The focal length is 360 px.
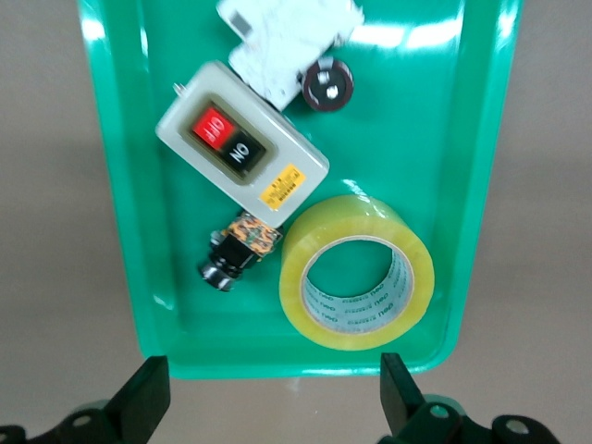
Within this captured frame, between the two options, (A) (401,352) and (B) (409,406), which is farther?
(A) (401,352)

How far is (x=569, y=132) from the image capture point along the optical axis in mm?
269

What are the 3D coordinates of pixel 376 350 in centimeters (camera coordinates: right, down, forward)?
(6.9, 10.9, 31.5)

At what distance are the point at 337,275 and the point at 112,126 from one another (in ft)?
0.660

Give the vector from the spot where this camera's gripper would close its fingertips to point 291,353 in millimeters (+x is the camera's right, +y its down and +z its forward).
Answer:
(4, 49, 147)

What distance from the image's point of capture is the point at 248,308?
12.36 inches

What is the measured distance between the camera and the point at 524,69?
0.252 meters

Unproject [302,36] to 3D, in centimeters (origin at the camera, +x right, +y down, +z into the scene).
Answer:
(0.2, -11.1, 20.8)

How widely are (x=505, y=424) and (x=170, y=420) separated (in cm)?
35.3

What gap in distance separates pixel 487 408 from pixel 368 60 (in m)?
0.356

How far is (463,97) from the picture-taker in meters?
0.248

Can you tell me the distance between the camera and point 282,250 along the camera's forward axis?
28.4 centimetres

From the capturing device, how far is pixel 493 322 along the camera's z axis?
328mm

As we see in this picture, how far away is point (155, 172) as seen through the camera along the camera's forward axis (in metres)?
0.264

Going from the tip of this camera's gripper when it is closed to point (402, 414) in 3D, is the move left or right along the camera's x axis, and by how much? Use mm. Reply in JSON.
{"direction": "right", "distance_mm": 44}

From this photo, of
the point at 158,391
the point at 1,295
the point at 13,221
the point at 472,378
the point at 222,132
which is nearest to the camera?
the point at 158,391

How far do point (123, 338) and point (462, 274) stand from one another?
29.7cm

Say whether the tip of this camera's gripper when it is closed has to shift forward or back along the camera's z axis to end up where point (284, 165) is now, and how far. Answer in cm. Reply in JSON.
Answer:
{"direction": "forward", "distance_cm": 5.5}

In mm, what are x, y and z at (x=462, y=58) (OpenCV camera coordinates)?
(112, -114, 243)

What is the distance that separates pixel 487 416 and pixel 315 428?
178 mm

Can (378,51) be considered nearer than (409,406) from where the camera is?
No

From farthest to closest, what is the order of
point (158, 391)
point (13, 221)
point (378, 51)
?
point (13, 221), point (378, 51), point (158, 391)

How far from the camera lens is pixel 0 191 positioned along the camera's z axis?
0.273m

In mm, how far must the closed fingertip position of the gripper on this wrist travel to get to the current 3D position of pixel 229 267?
116

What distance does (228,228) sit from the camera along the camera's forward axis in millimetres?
262

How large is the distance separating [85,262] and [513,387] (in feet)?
1.374

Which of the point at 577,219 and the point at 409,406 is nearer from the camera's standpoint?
the point at 409,406
